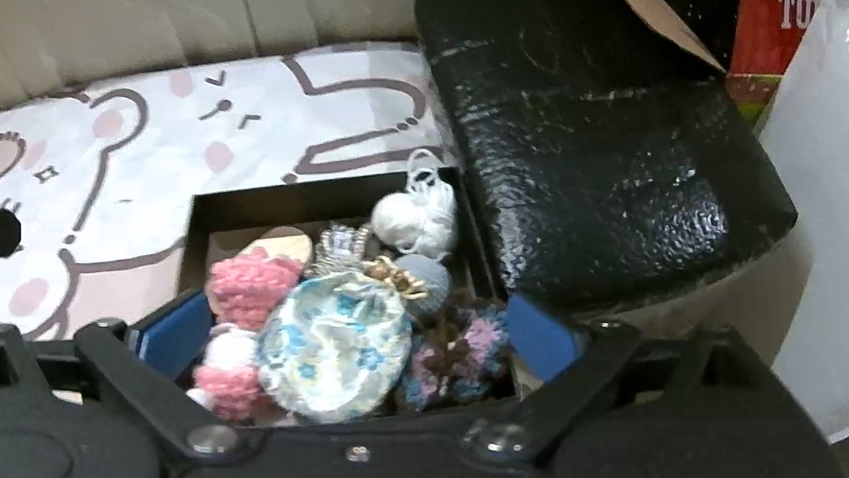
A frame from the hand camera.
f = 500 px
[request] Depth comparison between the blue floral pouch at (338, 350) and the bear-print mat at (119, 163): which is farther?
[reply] The bear-print mat
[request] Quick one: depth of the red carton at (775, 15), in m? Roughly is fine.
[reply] About 0.31 m
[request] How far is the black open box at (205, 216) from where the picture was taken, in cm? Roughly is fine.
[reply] About 36 cm
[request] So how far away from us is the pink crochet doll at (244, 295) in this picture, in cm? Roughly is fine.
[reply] About 29 cm
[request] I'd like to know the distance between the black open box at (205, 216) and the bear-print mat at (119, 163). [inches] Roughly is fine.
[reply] About 7 in
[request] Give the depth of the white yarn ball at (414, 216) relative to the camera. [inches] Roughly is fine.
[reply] About 13 in
